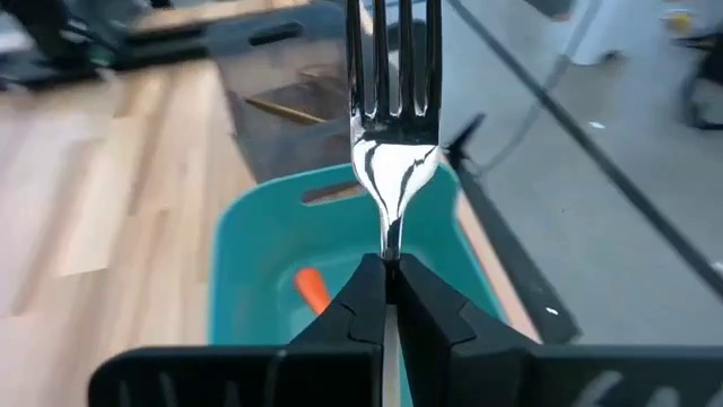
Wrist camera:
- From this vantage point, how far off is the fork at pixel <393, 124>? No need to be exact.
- 0.10 m
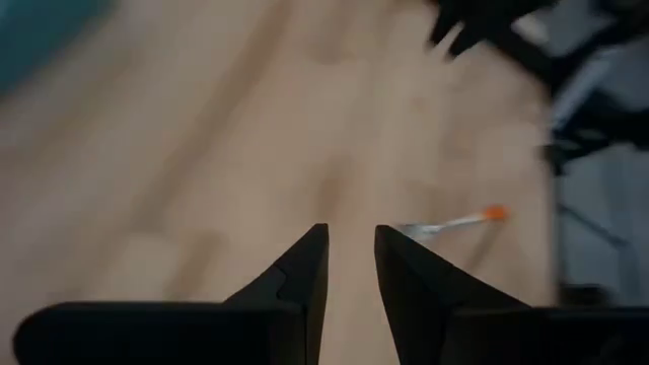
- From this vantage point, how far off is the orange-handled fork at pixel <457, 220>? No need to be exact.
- 0.39 m
